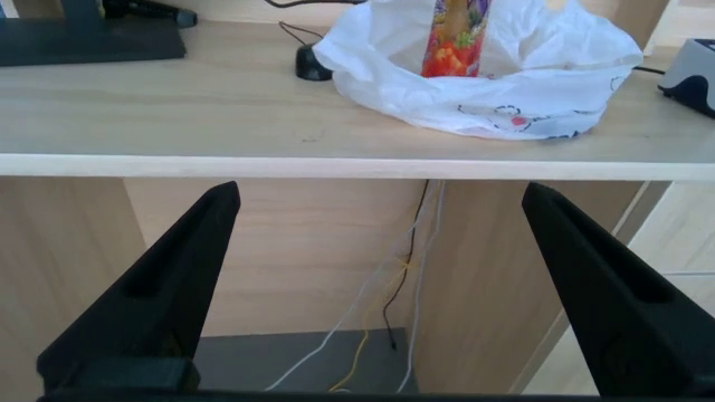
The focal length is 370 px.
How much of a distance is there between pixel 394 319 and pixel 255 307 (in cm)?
45.4

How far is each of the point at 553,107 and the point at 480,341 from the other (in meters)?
0.523

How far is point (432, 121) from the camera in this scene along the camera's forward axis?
1.136ft

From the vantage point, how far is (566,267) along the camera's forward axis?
0.106m

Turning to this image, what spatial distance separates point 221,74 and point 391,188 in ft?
1.763

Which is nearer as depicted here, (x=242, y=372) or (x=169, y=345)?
(x=169, y=345)

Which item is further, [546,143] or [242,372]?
[242,372]

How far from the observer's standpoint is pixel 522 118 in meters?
0.340

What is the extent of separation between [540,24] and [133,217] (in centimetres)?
88.4

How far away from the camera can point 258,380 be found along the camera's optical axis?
109.7cm

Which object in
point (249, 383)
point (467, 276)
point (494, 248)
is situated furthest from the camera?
point (249, 383)

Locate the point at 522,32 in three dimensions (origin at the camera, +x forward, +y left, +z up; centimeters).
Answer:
(42.6, -19.8, 21.0)

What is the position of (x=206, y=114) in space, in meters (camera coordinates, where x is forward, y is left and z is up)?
(0.357, 0.147, 0.094)

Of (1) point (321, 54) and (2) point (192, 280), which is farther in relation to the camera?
(1) point (321, 54)

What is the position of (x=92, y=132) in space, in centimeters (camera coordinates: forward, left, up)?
(31.7, 23.2, 6.9)

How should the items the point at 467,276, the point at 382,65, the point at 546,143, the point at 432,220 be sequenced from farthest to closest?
1. the point at 432,220
2. the point at 467,276
3. the point at 546,143
4. the point at 382,65

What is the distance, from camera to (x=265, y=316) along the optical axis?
3.868ft

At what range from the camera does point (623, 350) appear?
0.081 meters

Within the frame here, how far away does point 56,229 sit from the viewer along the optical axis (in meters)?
0.592

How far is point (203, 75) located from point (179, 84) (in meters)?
0.036

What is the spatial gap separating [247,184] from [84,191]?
1.036 ft

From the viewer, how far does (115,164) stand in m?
0.292

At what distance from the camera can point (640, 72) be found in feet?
1.869
